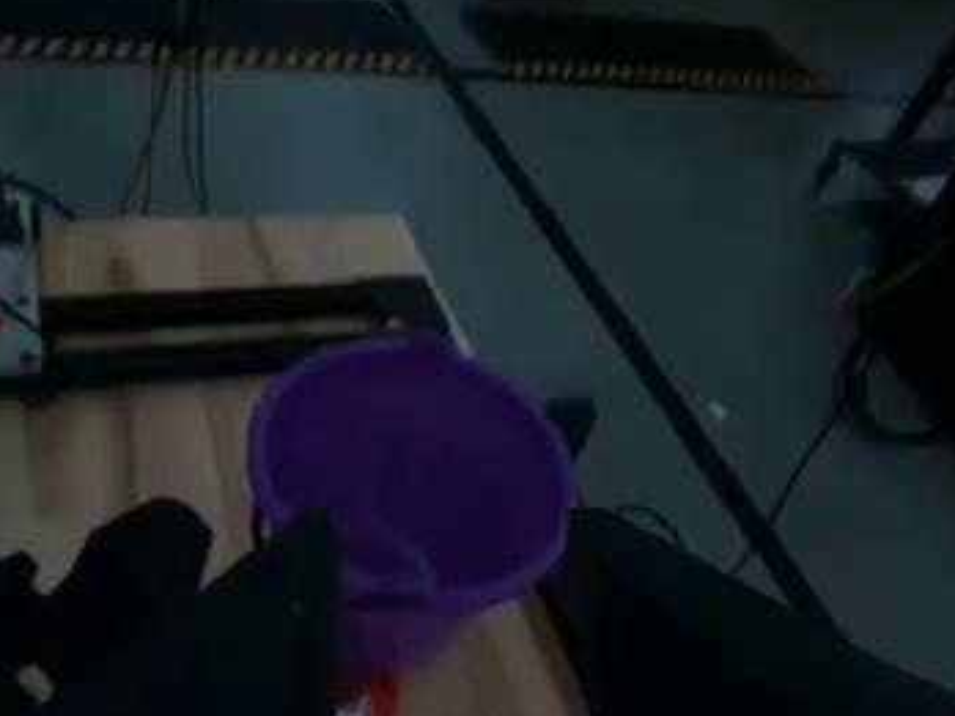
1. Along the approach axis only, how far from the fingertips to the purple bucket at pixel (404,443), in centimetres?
roughly 39.3 centimetres
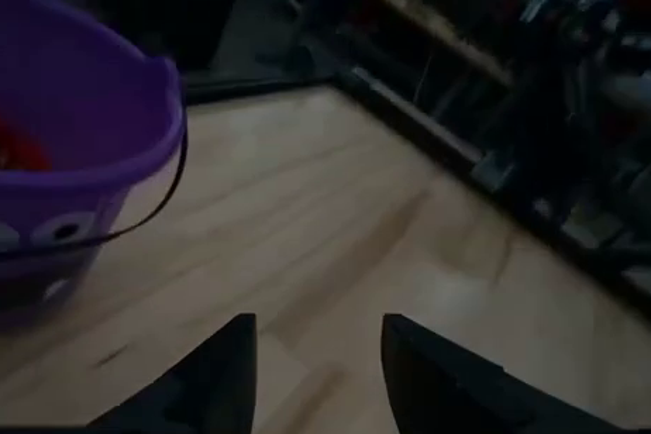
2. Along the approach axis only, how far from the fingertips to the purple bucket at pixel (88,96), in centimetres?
roughly 17.6 centimetres
